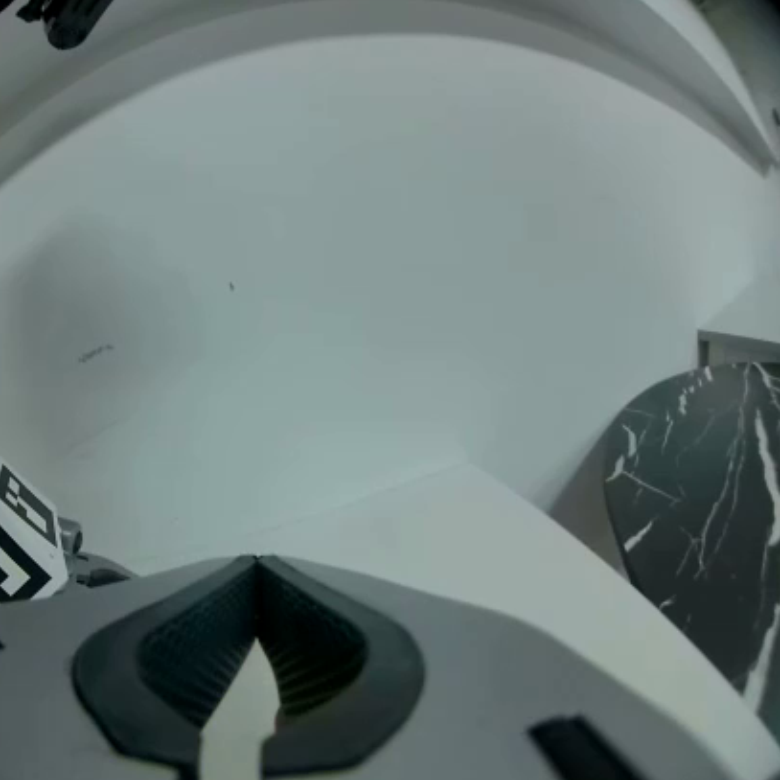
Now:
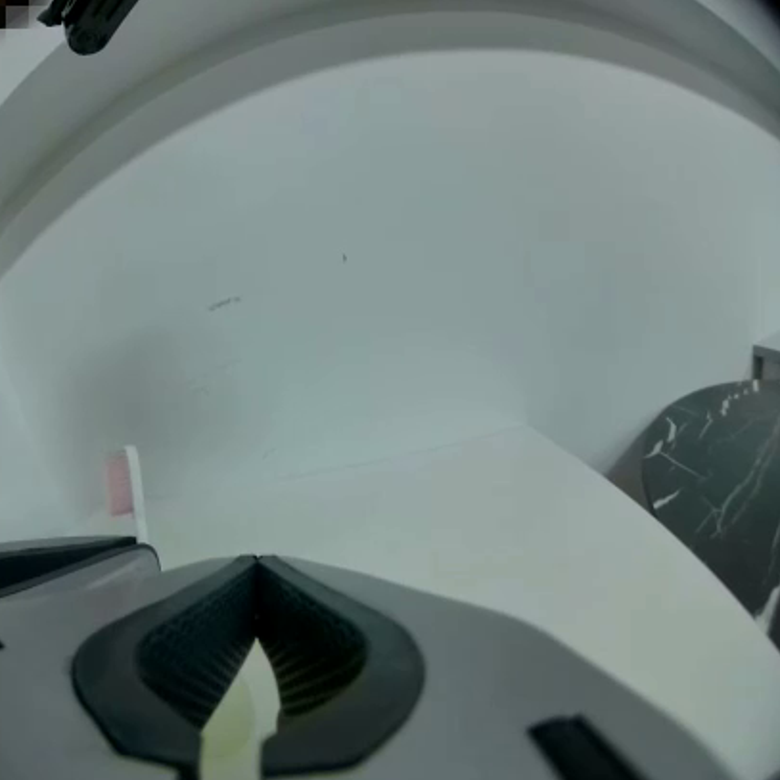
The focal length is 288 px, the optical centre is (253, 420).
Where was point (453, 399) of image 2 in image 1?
[378, 443]
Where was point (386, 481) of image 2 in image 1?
[305, 551]
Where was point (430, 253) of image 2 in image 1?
[337, 272]
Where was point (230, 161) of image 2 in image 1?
[96, 181]
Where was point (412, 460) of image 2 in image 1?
[337, 518]
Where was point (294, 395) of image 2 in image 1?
[188, 457]
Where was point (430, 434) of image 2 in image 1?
[355, 485]
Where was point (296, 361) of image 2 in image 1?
[185, 417]
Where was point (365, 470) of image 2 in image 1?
[282, 534]
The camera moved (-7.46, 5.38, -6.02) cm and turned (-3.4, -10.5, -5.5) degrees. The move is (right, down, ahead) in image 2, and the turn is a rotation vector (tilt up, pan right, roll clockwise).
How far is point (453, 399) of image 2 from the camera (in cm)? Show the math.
Same point in image 1: (378, 443)
Lens distortion: too large to triangulate
Depth by eye ≈ 34.9 cm
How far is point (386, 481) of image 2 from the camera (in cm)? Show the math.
Same point in image 1: (305, 551)
Lens distortion: too large to triangulate
Depth by eye ≈ 35.6 cm
